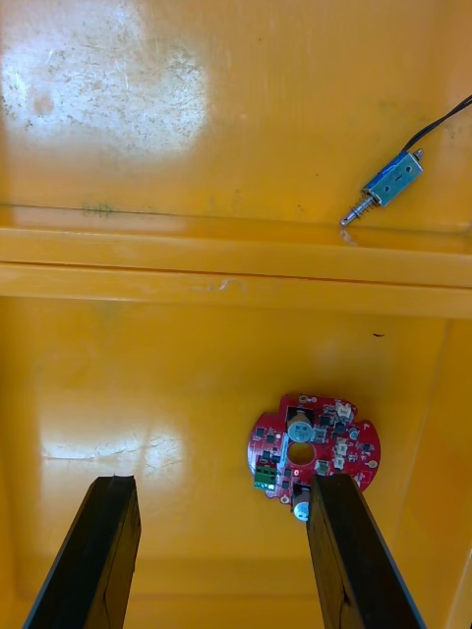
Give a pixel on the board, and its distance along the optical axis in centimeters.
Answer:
(313, 451), 26.6 centimeters

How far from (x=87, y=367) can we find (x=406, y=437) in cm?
23.1

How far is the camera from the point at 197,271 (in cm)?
17.2

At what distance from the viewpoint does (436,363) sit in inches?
10.34

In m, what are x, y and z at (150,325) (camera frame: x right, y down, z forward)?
(-0.048, 0.013, 0.245)

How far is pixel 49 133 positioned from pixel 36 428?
0.189 meters

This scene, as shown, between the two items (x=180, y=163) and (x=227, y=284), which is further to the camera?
(x=180, y=163)

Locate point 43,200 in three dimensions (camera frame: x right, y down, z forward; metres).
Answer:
(-0.104, -0.059, 0.219)

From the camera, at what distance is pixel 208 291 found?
174 millimetres

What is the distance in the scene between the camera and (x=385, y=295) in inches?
6.91

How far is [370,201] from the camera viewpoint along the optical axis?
0.224m

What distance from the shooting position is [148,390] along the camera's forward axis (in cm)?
25.8

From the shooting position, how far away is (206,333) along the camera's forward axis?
0.248 metres

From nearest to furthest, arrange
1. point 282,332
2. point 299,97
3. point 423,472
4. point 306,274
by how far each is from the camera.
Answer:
point 306,274 → point 299,97 → point 282,332 → point 423,472

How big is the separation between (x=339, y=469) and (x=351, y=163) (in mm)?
201

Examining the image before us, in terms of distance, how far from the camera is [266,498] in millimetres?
290

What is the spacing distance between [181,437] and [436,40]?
283mm

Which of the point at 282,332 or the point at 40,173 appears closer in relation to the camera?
the point at 40,173
